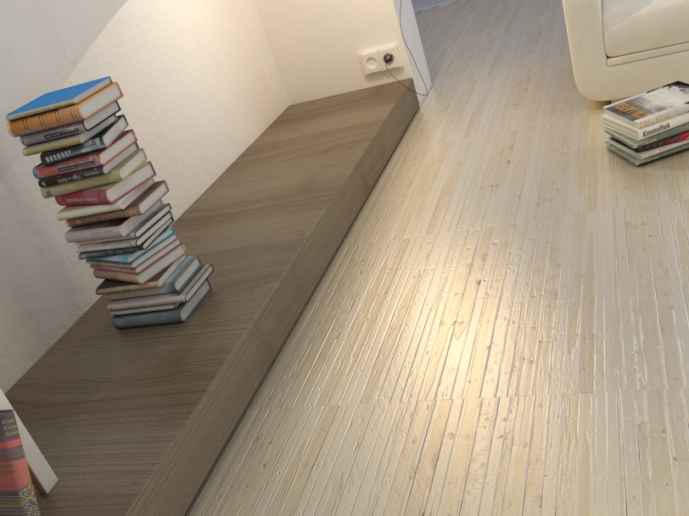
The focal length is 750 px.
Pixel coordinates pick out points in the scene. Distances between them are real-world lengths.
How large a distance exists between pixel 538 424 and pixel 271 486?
61 centimetres

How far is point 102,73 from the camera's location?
2723 millimetres

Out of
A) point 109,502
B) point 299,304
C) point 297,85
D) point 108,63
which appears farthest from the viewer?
point 297,85

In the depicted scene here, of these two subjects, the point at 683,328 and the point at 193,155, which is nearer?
the point at 683,328

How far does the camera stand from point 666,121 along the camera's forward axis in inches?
99.6

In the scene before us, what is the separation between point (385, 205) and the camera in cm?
295

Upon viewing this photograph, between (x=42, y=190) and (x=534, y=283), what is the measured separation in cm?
141

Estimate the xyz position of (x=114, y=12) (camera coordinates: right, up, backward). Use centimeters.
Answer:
(-86, 92, -284)

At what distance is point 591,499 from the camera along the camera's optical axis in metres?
1.41

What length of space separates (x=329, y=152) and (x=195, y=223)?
669 millimetres

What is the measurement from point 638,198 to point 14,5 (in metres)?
2.05

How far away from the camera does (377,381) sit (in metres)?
1.94

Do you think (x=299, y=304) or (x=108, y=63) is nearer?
(x=299, y=304)

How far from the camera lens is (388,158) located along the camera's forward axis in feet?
11.0

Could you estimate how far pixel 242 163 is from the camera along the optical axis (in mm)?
3459

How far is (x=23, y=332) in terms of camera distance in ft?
7.30

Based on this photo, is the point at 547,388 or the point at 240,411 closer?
the point at 547,388

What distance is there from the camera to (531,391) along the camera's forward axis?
173 cm

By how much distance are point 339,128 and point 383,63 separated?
1.97 feet

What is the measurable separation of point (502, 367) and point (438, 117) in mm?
2125

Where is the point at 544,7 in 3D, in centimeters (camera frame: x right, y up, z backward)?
(135, 169, -515)

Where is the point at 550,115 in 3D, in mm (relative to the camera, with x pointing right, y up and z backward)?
(888, 615, -3286)

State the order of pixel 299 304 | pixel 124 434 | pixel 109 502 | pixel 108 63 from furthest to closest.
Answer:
pixel 108 63 → pixel 299 304 → pixel 124 434 → pixel 109 502
